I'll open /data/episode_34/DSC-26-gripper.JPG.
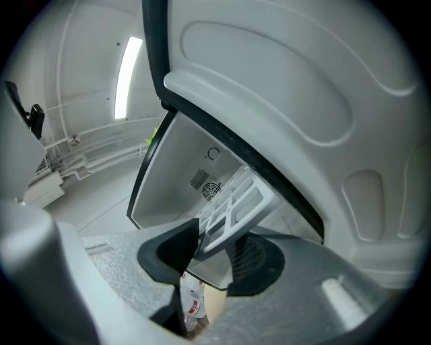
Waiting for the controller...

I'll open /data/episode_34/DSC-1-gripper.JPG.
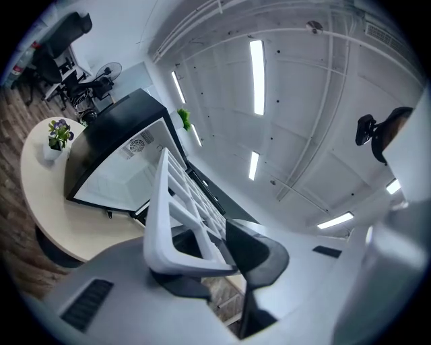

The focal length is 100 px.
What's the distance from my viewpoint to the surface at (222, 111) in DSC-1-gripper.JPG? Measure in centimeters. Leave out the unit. 335.3
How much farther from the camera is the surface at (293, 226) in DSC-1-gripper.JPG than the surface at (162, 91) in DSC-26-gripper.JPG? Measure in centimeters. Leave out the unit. 289.7
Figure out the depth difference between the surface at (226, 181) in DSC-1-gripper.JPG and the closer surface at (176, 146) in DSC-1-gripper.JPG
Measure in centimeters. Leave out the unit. 420.6
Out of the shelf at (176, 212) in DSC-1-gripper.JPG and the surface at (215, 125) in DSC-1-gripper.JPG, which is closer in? shelf at (176, 212) in DSC-1-gripper.JPG
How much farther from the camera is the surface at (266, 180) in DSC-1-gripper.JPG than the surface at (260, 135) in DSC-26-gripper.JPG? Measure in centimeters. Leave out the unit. 347.0
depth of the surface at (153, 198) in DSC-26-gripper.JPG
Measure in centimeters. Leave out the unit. 26.3
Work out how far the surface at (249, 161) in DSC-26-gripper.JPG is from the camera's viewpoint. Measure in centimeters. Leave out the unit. 11.9
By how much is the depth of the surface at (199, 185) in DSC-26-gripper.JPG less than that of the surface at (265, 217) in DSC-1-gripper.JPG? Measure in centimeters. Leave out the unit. 304.3
